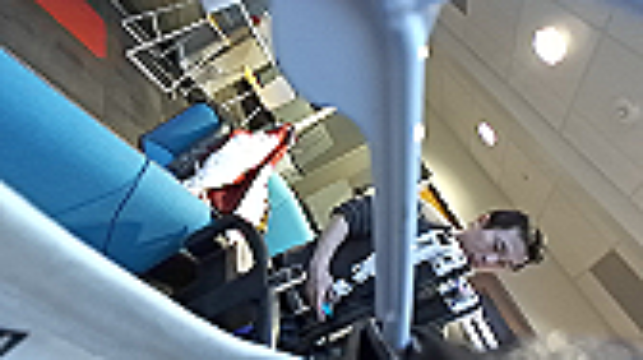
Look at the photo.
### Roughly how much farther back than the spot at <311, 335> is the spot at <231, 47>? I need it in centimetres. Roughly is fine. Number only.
261

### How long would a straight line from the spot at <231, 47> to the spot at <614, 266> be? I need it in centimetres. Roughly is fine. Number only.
393

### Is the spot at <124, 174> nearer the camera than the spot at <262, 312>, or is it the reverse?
spot at <262, 312>

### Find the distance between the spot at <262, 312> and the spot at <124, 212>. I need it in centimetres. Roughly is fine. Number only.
42

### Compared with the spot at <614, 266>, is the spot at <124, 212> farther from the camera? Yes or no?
no

